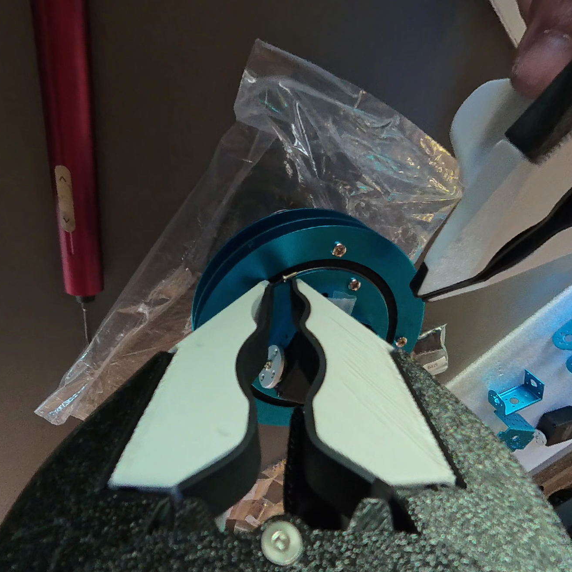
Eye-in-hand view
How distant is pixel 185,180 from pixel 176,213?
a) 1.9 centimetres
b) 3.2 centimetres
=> a)
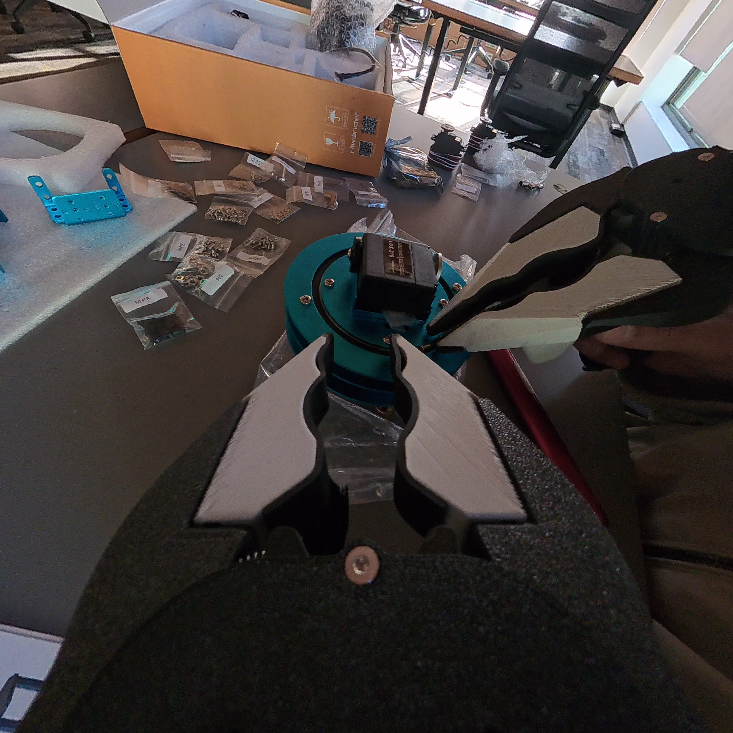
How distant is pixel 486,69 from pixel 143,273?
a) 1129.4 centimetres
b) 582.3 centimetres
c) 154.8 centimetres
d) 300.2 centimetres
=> b)
